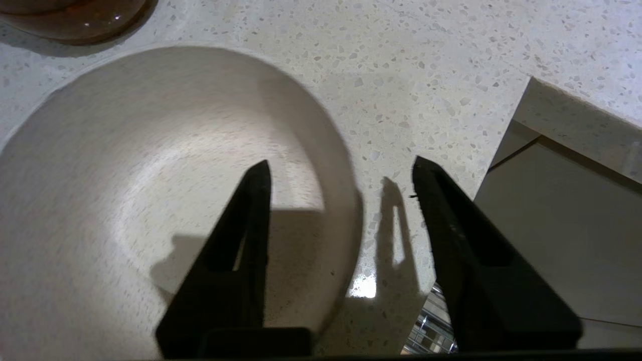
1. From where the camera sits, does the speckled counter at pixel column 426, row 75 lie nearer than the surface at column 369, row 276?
No.
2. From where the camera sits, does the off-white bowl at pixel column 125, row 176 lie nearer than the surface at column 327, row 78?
Yes.
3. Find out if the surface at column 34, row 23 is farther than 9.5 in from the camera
No.
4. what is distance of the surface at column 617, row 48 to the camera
About 202 mm.
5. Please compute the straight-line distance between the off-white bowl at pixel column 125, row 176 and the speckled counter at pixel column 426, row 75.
About 172 mm.
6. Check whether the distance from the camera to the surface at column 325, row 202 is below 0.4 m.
Yes.
